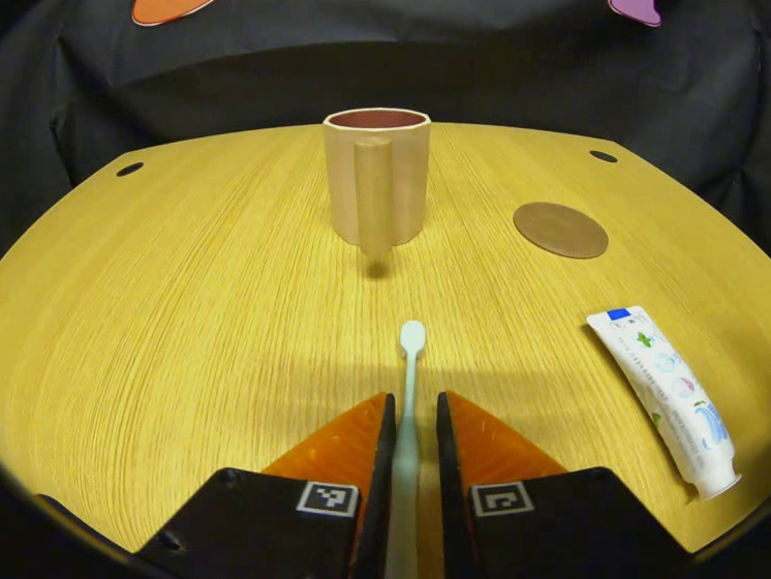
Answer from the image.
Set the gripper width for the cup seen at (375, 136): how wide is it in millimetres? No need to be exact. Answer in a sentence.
My estimate is 66 mm.
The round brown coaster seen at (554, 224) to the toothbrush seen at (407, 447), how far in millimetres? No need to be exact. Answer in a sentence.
It's about 242 mm.
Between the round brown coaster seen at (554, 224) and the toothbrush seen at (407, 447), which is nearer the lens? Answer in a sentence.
That would be the toothbrush.
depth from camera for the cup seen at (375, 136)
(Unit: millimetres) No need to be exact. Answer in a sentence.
The camera is 175 mm from the cup seen at (375, 136).
